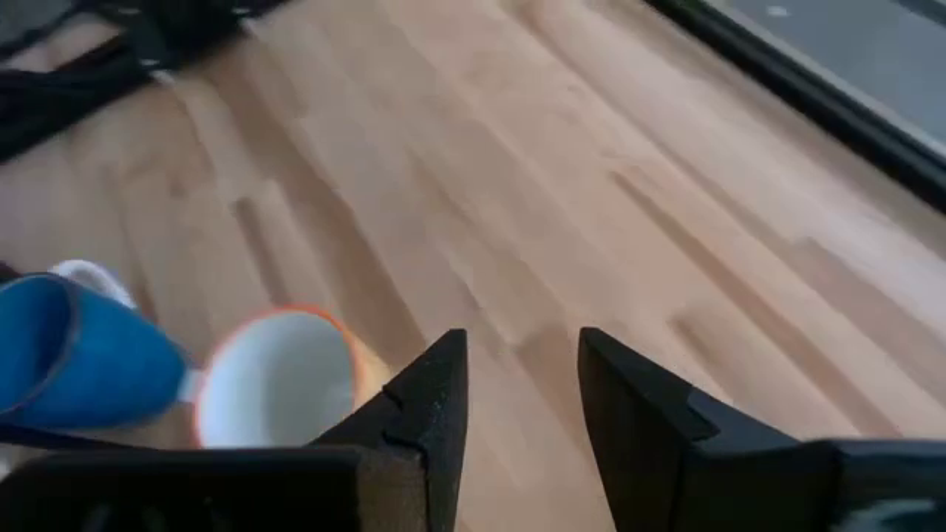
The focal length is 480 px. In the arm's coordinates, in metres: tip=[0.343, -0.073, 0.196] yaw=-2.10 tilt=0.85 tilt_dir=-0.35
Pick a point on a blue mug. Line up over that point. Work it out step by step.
Blue mug: pixel (93, 368)
Going straight down, the gripper lands at: (569, 452)
Gap right in the picture ≈ -0.261 m
Gap up in the picture ≈ 0.040 m
Picture right, in the arm's axes = (cos(yaw), sin(yaw)) = (cos(-2.10), sin(-2.10)) = (-0.505, -0.863)
Picture up, in the arm's axes = (-sin(yaw), cos(yaw)) = (0.863, -0.505)
Move = gap right × picture right + gap up × picture up = -0.261 × (-0.505, -0.863) + 0.040 × (0.863, -0.505) = (0.166, 0.205) m
New position = tip + move = (0.343, -0.073) + (0.166, 0.205) = (0.509, 0.132) m
Distance to move = √(0.166² + 0.205²) = 0.264 m
Already lined up (within 0.02 m)? 0.264 ≥ 0.02, so no
